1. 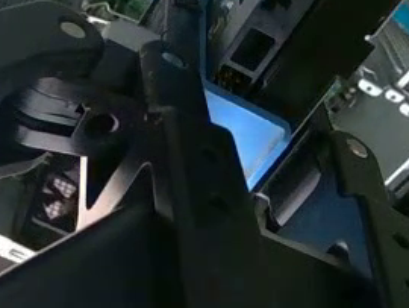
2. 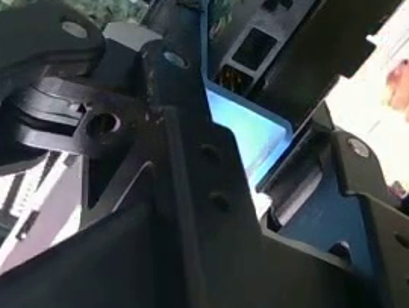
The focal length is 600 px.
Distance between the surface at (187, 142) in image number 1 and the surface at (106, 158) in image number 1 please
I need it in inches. 1.0 in
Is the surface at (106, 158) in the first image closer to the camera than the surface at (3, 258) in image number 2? yes
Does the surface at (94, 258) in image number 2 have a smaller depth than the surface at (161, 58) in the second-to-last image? yes
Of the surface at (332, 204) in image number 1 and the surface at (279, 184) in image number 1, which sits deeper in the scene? the surface at (279, 184) in image number 1
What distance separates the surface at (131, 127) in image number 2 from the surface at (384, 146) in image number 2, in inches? 18.9 in
